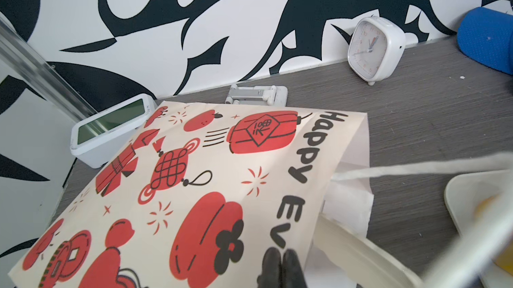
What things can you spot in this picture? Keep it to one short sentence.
A cream paper bag with red designs, a white clock, a white device with a screen, something blue and a patterned backdrop.

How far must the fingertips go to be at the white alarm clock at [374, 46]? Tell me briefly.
Approximately 39.1 centimeters.

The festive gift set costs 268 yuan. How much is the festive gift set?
268 yuan

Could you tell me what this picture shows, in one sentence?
A cream bag printted with red festive drawings lies on a dark grey wood-look surface, with a small white clock and other items around it and a black-and-white patterned backdrop behind.

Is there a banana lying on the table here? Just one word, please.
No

